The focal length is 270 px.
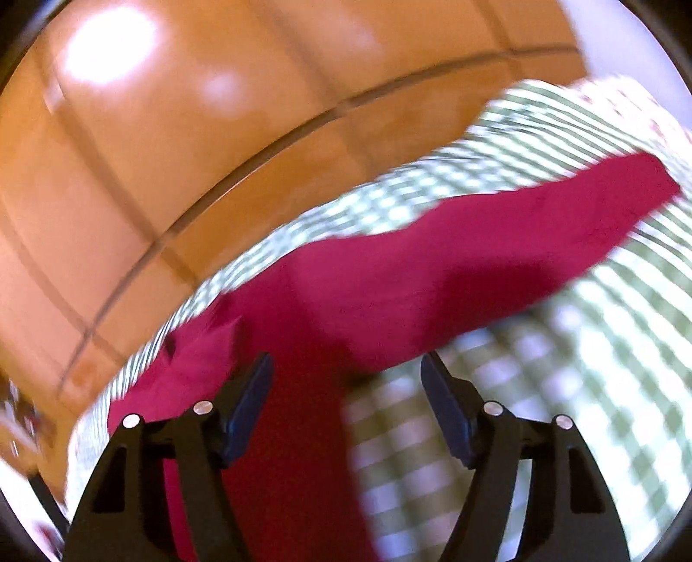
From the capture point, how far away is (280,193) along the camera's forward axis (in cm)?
38.4

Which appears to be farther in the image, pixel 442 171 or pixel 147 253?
pixel 147 253

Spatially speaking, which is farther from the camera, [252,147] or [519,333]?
[252,147]

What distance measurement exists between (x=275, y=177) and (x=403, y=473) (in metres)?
0.392

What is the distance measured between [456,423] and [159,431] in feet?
0.323

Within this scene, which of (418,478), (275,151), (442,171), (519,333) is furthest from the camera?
(275,151)

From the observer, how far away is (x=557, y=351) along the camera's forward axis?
112 millimetres

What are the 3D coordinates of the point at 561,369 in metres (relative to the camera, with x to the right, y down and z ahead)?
(0.116, 0.041, 0.104)

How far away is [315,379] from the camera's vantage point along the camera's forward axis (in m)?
0.171

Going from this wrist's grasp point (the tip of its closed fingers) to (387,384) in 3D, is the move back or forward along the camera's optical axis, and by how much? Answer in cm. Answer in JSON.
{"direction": "forward", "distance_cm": 2.9}

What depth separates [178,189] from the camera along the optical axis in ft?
1.104

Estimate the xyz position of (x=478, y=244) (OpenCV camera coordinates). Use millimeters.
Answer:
(95, -35, 172)

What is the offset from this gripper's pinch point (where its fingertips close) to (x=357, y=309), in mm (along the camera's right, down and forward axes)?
(8, -25, 60)

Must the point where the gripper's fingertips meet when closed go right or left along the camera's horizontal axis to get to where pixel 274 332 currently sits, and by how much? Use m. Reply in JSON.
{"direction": "left", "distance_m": 0.061}

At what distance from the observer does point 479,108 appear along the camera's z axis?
0.344m

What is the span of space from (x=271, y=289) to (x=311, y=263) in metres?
0.051

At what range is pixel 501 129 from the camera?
11.51 inches

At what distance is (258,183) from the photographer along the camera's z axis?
0.367 metres

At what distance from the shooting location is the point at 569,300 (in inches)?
4.94

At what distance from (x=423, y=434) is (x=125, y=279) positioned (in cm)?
55.1

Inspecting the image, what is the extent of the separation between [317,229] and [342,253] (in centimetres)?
9.7

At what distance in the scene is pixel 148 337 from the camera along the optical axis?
0.480m

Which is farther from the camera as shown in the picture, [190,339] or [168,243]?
[168,243]

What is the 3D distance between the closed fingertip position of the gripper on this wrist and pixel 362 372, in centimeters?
4.2

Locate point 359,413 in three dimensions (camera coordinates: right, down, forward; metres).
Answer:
(0.009, 0.073, 0.152)

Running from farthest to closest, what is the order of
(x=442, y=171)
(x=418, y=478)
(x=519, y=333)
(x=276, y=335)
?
(x=442, y=171), (x=276, y=335), (x=519, y=333), (x=418, y=478)
